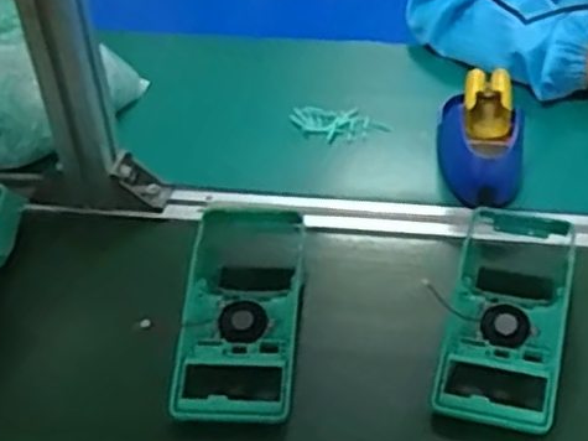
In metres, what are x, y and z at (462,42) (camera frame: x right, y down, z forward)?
(0.187, -0.195, 0.916)

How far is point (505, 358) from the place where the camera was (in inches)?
22.32

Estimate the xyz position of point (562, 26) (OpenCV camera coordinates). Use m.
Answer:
(0.272, -0.195, 0.834)

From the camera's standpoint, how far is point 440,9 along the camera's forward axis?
36.27 inches

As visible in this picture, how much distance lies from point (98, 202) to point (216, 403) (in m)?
0.240

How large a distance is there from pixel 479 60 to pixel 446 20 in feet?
0.191

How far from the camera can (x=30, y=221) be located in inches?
27.76

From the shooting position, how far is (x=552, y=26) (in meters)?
0.834

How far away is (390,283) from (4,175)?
35.0 centimetres

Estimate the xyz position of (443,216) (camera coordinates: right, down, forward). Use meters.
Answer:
(0.137, -0.003, 0.748)

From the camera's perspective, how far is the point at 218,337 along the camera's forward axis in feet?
1.961

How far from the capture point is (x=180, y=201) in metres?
0.743

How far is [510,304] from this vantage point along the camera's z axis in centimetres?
60.5

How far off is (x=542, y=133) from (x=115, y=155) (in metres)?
0.406

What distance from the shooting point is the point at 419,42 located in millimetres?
947

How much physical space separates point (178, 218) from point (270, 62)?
706mm

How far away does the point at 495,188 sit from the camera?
70.3 centimetres
